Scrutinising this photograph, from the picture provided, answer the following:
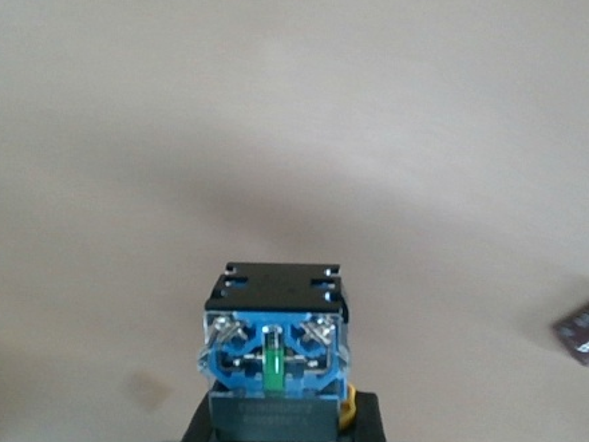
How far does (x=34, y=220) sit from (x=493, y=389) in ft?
1.107

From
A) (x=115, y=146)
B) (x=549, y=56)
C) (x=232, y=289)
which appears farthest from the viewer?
(x=115, y=146)

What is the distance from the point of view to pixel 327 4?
32.9 centimetres

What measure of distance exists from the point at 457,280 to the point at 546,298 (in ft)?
0.206

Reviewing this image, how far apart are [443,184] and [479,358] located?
12.4 cm

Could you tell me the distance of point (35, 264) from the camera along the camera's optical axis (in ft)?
1.204

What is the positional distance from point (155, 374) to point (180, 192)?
0.429 ft

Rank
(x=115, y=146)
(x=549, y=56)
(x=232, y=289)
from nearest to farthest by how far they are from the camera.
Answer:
(x=232, y=289) → (x=549, y=56) → (x=115, y=146)

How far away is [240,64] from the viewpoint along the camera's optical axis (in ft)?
1.109

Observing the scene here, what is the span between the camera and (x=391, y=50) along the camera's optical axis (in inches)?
12.93

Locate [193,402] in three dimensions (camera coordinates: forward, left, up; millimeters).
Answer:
(371, 72, -129)

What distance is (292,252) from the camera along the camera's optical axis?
13.79 inches

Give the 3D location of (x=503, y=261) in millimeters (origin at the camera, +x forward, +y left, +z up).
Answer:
(339, -141, -27)

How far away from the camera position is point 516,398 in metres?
0.350

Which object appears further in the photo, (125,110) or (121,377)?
(121,377)

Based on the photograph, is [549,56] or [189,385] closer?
[549,56]

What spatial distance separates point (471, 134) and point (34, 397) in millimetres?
357

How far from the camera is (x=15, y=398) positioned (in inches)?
15.02

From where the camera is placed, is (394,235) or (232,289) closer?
(232,289)

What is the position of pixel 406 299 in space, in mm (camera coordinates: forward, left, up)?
(348, -76, -53)

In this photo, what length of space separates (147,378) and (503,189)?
0.278 meters

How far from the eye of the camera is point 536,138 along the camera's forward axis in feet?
1.072

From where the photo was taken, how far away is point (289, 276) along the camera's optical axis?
16.0cm
